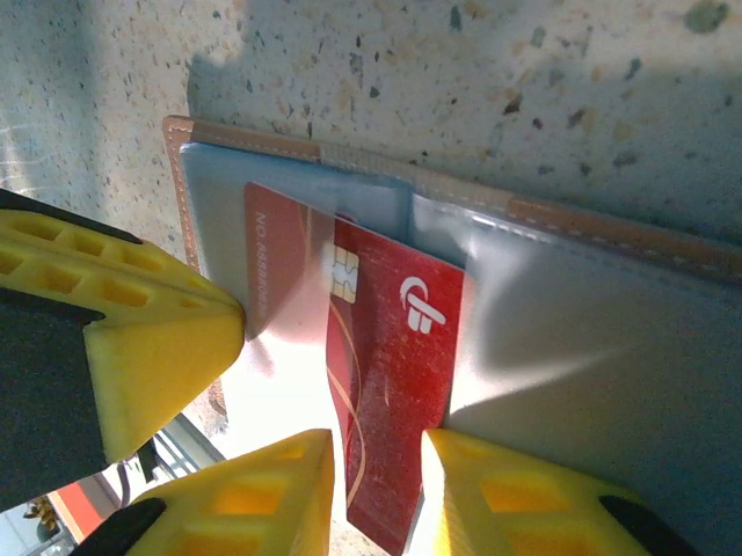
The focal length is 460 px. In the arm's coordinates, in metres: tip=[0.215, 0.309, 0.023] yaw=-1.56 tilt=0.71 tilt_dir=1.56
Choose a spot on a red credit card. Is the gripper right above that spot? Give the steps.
Red credit card: pixel (395, 300)
Spot straight below the gripper: (390, 441)
Offset right in the image ≈ 0.000 m
Offset up in the image ≈ 0.032 m
Image right, in the arm's axes = (cos(yaw), sin(yaw)) = (cos(-1.56), sin(-1.56)) = (0.011, -1.000)
Image up, in the arm's axes = (-sin(yaw), cos(yaw)) = (1.000, 0.011)
Move = offset right × image right + offset up × image up = 0.000 × (0.011, -1.000) + 0.032 × (1.000, 0.011) = (0.032, 0.000) m
Target = tip + move = (0.215, 0.309) + (0.032, 0.000) = (0.247, 0.309) m
Distance to move = √(0.032² + 0.000²) = 0.032 m
Lined up (within 0.02 m)? 0.032 ≥ 0.02, so no
